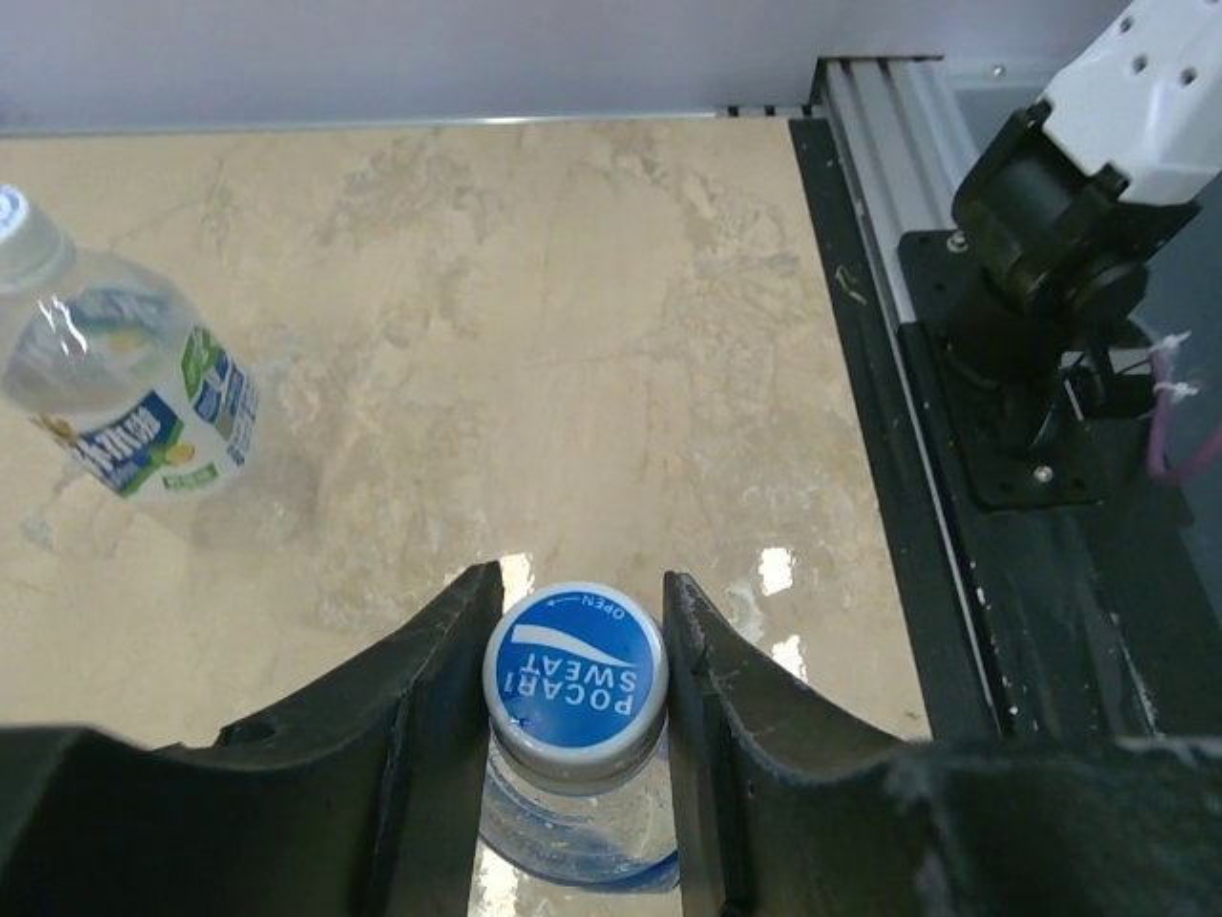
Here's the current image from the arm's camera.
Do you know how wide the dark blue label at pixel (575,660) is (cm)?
2.5 cm

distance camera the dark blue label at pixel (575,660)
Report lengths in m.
0.118 m

